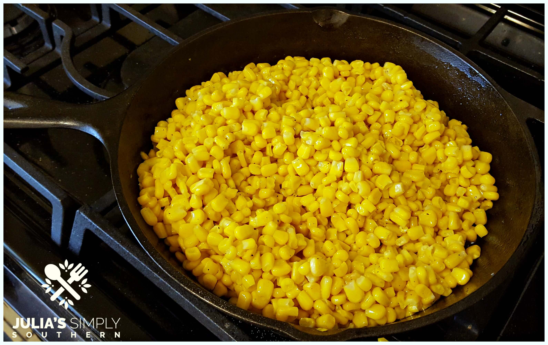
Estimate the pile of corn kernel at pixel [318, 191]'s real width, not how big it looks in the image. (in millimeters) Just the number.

227

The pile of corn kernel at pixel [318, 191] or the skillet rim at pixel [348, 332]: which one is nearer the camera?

skillet rim

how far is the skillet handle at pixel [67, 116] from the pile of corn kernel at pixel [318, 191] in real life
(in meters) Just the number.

0.168

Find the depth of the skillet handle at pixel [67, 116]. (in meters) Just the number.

0.380

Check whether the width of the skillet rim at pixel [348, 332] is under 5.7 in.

Nope.

